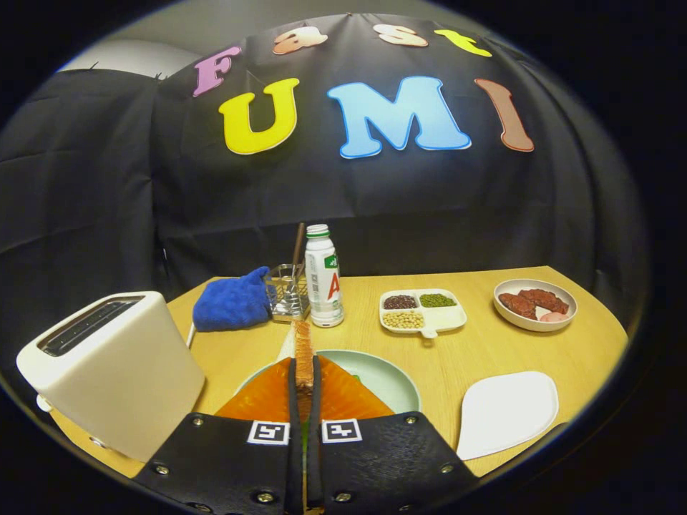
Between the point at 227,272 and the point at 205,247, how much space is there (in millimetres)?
143

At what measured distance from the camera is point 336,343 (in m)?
0.369

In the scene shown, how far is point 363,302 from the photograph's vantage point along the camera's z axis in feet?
1.684

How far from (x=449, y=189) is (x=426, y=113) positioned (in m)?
0.251

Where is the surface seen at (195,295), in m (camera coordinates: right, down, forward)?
(-0.438, 0.127, 0.589)

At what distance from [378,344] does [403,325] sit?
0.205ft

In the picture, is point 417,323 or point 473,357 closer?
point 473,357

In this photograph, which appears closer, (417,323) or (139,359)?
(139,359)

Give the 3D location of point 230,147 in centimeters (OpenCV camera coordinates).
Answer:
(-35.9, -43.3, 63.9)

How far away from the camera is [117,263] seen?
1.933 feet

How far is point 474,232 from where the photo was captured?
573 mm

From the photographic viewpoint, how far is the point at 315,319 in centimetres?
42.4

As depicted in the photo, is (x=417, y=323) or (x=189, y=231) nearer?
(x=417, y=323)

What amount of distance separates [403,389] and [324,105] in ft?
2.521

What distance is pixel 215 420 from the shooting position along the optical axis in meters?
0.055

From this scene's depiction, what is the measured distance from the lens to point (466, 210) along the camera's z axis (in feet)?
1.834

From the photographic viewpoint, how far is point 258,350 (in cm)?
34.8
